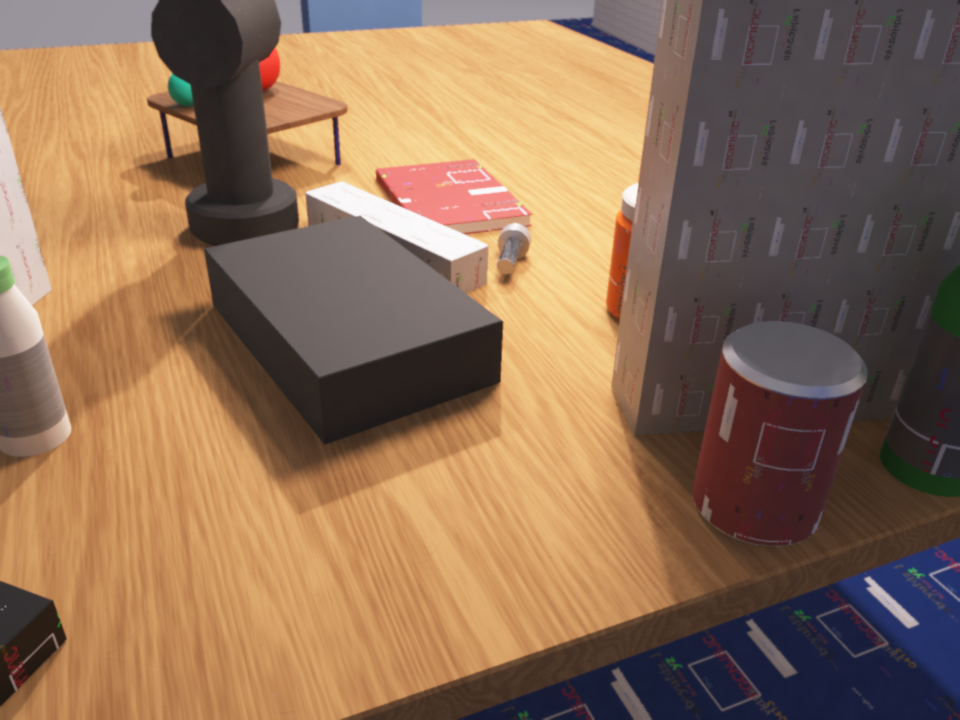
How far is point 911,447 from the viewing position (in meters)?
0.512

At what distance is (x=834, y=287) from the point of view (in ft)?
1.691

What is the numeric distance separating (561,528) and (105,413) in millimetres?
318

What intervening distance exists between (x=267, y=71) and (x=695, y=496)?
72.2 centimetres

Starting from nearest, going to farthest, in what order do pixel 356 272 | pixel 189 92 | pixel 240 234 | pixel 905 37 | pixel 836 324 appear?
pixel 905 37 < pixel 836 324 < pixel 356 272 < pixel 240 234 < pixel 189 92

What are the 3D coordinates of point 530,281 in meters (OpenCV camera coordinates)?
(0.045, -0.070, 0.747)

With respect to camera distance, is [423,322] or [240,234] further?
[240,234]

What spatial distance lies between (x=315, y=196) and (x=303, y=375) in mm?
319

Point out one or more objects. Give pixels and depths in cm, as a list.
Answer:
- bolt (512,246): 75.6 cm
- can (776,431): 42.9 cm

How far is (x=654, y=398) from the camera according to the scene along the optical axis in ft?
1.782

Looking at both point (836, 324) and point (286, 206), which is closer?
point (836, 324)

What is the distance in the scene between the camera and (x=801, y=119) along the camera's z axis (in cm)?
45.3

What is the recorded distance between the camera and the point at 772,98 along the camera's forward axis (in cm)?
44.5

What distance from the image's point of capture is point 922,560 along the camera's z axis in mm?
1346

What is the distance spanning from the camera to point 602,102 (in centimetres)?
125.5

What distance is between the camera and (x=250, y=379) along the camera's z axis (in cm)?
60.3

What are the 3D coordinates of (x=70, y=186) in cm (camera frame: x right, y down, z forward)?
(-44.8, -19.0, 91.2)

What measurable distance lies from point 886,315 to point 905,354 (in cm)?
3.8
